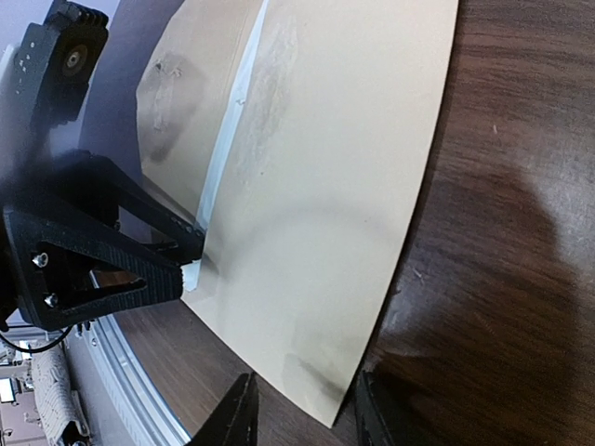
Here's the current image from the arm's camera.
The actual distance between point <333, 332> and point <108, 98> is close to 38 cm.
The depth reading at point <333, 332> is 10 cm.
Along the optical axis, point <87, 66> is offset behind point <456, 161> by 3 cm.
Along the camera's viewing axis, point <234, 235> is 14 cm out.
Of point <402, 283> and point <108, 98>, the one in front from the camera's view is point <402, 283>.
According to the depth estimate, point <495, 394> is 7 cm from the camera.
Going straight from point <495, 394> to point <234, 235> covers 12 cm.
